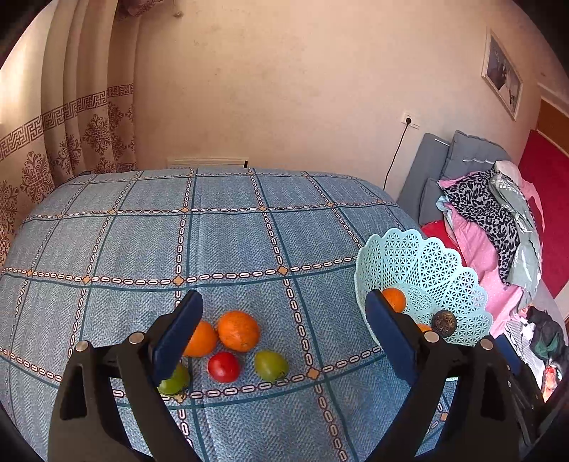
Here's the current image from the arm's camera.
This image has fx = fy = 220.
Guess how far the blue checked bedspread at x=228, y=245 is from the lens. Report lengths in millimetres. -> About 286 mm.
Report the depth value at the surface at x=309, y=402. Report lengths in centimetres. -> About 15.8 cm.
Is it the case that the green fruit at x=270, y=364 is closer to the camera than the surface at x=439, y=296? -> Yes.
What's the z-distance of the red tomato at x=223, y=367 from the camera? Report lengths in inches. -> About 6.1 in.
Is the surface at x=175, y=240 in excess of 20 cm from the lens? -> Yes.
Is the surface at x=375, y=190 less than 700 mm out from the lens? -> Yes.
